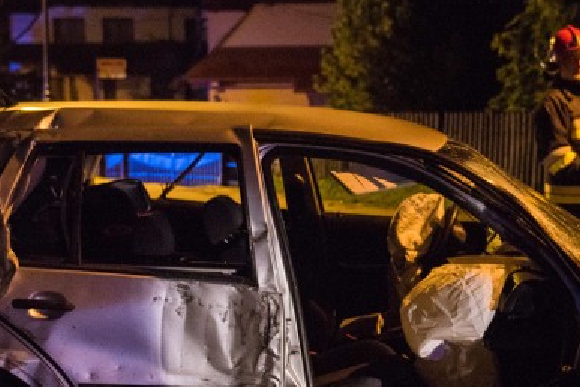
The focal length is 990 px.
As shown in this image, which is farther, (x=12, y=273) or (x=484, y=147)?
(x=484, y=147)

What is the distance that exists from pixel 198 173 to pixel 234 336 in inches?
538

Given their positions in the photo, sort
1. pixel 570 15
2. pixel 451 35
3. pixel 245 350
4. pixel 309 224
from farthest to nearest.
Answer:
pixel 451 35, pixel 570 15, pixel 309 224, pixel 245 350

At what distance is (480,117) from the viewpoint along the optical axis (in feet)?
53.8

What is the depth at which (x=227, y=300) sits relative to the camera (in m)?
3.32

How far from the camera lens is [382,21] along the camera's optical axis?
19.7 m

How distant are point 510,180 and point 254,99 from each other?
27.6 m

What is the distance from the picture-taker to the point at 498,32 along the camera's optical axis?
20216 mm

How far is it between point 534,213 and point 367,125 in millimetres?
722

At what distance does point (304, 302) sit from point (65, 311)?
135cm

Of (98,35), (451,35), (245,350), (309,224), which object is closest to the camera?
(245,350)

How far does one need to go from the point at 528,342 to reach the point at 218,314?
3.78ft

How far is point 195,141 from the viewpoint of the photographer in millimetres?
3547

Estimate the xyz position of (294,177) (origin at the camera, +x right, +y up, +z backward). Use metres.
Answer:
(0.02, 0.08, -5.05)

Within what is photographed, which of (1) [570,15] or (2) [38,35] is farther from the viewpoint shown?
(2) [38,35]

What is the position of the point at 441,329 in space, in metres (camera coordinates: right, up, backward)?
(0.55, -0.50, -3.58)

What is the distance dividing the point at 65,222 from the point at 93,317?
1.33 feet

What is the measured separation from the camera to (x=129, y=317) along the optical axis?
132 inches

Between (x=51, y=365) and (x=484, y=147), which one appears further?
(x=484, y=147)

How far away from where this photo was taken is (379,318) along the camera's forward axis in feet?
14.7

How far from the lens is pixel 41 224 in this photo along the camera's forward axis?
3678 millimetres

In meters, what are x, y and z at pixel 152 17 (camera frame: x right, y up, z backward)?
(-6.00, 7.68, -44.70)

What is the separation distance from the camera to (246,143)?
350 centimetres
